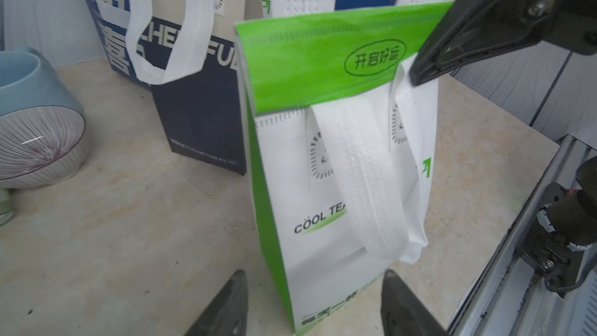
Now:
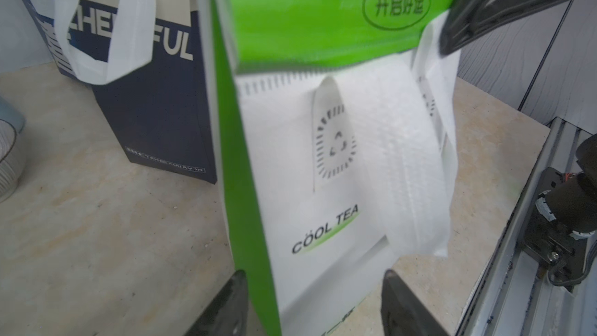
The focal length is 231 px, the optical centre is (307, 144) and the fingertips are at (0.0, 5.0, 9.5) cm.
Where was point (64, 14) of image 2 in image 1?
[137, 27]
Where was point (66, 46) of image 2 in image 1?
[133, 52]
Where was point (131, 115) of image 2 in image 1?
[180, 111]
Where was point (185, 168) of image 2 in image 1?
[220, 160]
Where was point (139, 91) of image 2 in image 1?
[190, 92]
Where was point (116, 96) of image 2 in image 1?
[169, 95]
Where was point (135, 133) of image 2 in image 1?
[180, 127]
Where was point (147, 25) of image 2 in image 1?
[203, 41]
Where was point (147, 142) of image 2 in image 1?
[190, 135]
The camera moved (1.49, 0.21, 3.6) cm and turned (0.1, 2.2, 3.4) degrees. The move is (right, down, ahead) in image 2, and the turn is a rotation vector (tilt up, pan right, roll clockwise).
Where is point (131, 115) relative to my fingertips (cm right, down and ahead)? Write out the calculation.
Match in image 1: (180, 111)
Lens distortion: small
With the camera's turn undone = (180, 111) rotated by (-0.1, -2.2, -3.4) degrees = (166, 119)
Shift in x = 166 - 131 = 35 px
Pixels from centre = 166 - 307 = -141 px
Depth = (focal length * move right - pixels from centre * move ahead) / shift = (231 * 1.49 - (-141) * 3.6) / 35 = (344.19 - (-507.6)) / 35 = 851.79 / 35 = 24.3 cm
Right of the camera: about -18.7 cm
Down from the camera: about -2.9 cm
Offset = (right, down, depth) - fingertips = (-18.7, -2.9, 24.3) - (0.0, 5.0, 9.5) = (-18.7, -7.9, 14.8) cm
Would closing now pinch that exact spot? no
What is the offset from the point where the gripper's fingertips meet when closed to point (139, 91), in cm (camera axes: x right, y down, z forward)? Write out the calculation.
Match in image 1: (190, 92)
Lens distortion: small
With the camera's turn undone = (190, 92) rotated by (-0.1, -2.2, -3.4) degrees = (176, 99)
Shift in x = 176 - 139 = 37 px
Pixels from centre = 176 - 307 = -131 px
Depth = (focal length * move right - pixels from centre * move ahead) / shift = (231 * 1.49 - (-131) * 3.6) / 37 = (344.19 - (-471.6)) / 37 = 815.79 / 37 = 22.0 cm
Right of the camera: about -16.1 cm
Down from the camera: about -4.8 cm
Offset = (right, down, depth) - fingertips = (-16.1, -4.8, 22.0) - (0.0, 5.0, 9.5) = (-16.1, -9.8, 12.5) cm
Would closing now pinch that exact spot? no
